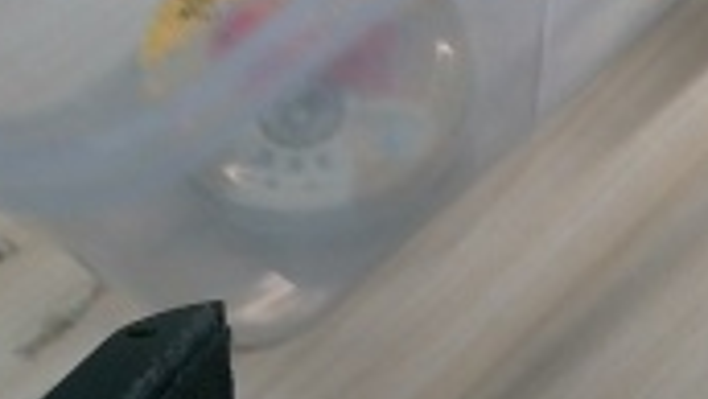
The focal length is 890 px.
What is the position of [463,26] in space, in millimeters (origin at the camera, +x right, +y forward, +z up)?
(28, 227, 43)

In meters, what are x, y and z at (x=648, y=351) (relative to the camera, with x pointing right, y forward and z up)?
(0.065, 0.188, -0.033)

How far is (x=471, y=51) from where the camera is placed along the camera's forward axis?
22.4 centimetres

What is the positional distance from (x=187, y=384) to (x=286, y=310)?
120mm

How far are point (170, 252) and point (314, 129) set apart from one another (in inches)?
1.91

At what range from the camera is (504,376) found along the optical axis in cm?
19.1

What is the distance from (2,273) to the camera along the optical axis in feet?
0.709

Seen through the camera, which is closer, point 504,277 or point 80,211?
point 504,277

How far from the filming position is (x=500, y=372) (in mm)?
191

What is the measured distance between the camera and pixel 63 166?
0.222 meters

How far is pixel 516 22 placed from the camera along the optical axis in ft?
0.741

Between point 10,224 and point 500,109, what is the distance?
0.119 meters

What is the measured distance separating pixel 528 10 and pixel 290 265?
88 millimetres

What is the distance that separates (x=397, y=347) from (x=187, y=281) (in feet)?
0.167

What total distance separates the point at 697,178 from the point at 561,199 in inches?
1.28

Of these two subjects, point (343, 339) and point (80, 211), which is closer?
point (343, 339)

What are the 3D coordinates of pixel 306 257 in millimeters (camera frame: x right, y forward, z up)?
(-10, 208, -14)

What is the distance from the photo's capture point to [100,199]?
22.1 cm

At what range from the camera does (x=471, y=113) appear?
21.7cm

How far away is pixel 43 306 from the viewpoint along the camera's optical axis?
0.693ft
